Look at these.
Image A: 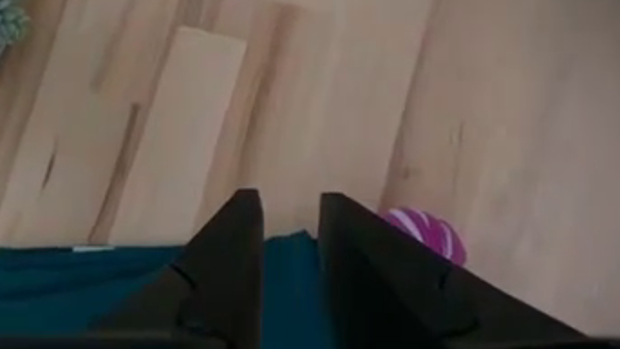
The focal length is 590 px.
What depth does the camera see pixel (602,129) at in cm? Approximately 32.3 centimetres.
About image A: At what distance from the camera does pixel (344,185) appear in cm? Approximately 32.2 centimetres.
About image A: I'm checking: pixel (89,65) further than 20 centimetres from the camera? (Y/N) Y.
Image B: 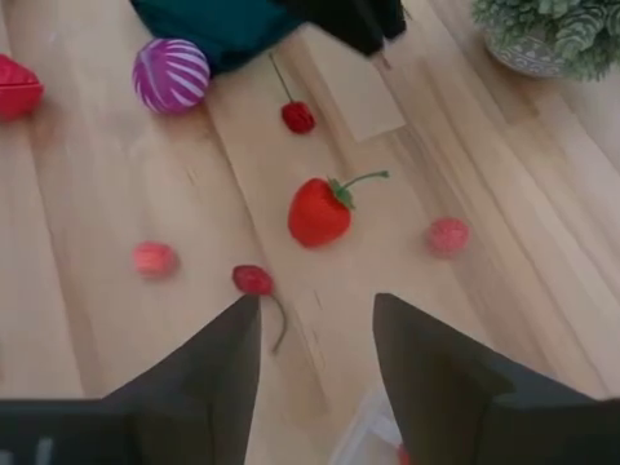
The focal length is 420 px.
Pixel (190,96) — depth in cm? Approximately 30.4 centimetres.
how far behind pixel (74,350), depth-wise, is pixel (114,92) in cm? Approximately 6.7 centimetres.
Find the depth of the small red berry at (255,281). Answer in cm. Approximately 26.0 centimetres.
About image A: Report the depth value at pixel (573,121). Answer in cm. Approximately 32.3 centimetres.
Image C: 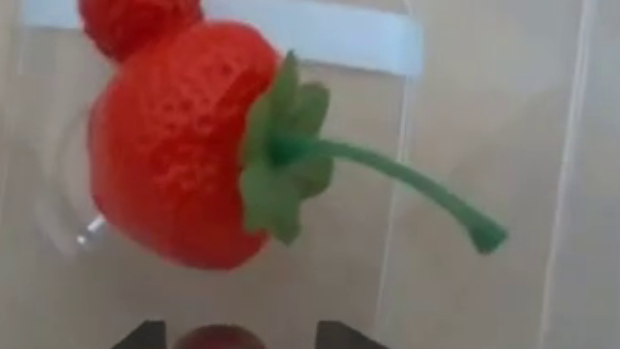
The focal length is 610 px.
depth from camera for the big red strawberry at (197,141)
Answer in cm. Approximately 9.2 centimetres.
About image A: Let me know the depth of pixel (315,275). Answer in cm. Approximately 30.0 centimetres.
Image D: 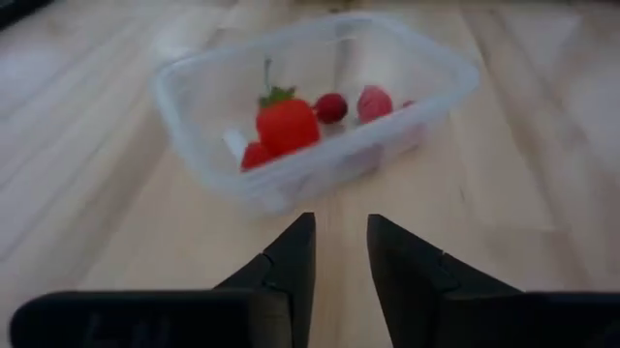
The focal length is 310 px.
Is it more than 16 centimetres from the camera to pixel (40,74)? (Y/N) Y.
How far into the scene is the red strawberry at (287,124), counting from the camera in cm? Approximately 18.7 centimetres.
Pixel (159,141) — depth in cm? Approximately 22.5 centimetres.
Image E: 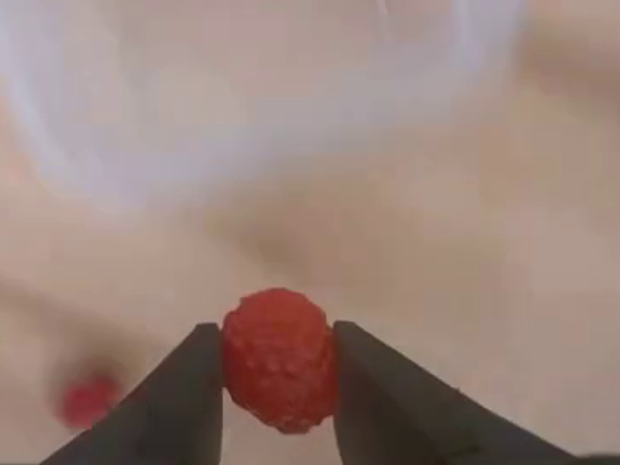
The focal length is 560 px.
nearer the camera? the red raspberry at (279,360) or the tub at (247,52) The red raspberry.
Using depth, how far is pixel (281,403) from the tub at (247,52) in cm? Approximately 13.2 centimetres.
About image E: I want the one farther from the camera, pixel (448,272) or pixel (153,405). Pixel (448,272).
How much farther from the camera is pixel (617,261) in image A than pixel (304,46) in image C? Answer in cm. 18.5 centimetres.
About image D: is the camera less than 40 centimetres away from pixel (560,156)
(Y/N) Y.
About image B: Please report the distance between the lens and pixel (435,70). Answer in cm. Approximately 34.1 centimetres.
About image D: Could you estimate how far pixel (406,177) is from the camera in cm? Approximately 19.9 centimetres.
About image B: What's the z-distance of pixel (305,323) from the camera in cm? Approximately 27.4 centimetres.
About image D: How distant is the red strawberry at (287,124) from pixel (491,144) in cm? Approximately 14.5 centimetres.
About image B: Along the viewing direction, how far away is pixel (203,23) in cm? Approximately 33.1 centimetres.
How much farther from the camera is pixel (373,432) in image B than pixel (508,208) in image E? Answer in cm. 6.1 centimetres.
